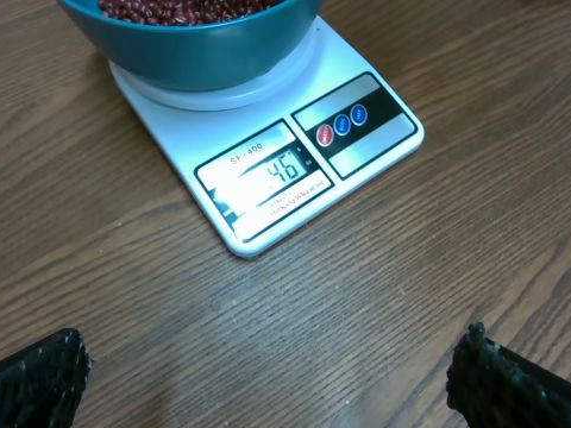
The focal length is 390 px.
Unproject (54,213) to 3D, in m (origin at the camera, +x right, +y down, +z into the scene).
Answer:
(-0.145, 0.000, 0.238)

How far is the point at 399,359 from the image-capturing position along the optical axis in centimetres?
21.3

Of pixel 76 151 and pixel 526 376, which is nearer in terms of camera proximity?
pixel 526 376

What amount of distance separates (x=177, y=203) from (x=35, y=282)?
9.4cm

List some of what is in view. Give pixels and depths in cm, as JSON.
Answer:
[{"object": "scale", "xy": [275, 178], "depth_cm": 23.5}]

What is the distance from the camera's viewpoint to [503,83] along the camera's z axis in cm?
29.9

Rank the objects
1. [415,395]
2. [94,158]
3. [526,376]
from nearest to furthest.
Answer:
[526,376]
[415,395]
[94,158]

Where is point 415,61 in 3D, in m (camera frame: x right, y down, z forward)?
(0.102, -0.120, 0.304)

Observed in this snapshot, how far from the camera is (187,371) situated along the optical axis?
0.673ft

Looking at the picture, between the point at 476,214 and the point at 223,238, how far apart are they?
6.41 inches

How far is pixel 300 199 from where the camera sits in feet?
0.763

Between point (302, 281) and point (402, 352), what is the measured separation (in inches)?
2.67

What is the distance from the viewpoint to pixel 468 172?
0.265m

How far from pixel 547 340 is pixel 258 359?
16.5cm

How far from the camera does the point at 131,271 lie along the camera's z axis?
0.225 metres

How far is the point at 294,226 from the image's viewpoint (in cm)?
22.8

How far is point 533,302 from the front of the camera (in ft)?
0.755

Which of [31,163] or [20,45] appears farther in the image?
[20,45]
